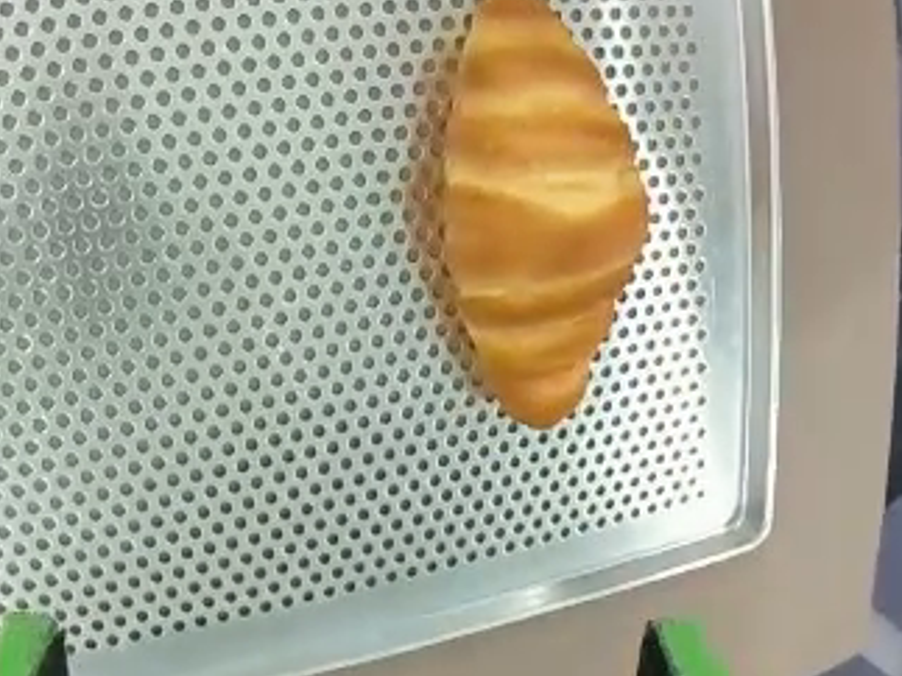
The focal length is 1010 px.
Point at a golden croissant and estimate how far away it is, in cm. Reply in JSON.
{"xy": [531, 205], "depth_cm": 30.0}
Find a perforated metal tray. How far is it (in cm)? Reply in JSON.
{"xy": [18, 224], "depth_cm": 30.5}
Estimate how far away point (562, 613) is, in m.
0.399
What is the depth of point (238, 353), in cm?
33.5
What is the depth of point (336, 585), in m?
0.366
